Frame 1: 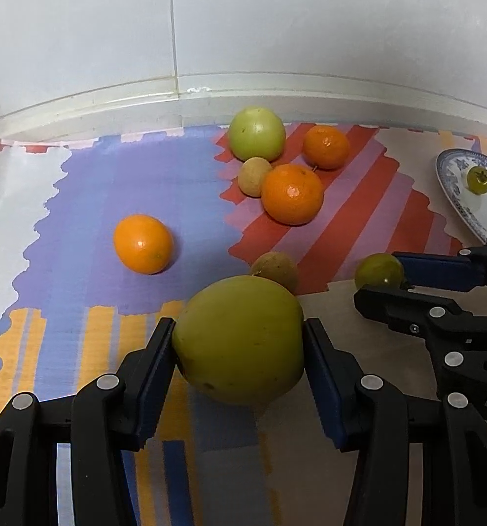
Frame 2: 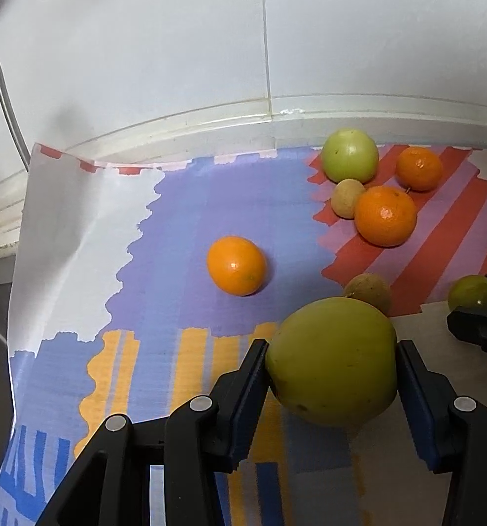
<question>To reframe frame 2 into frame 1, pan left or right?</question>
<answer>right</answer>
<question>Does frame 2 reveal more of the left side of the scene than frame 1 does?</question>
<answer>yes</answer>
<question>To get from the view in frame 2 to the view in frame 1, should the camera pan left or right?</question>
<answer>right</answer>
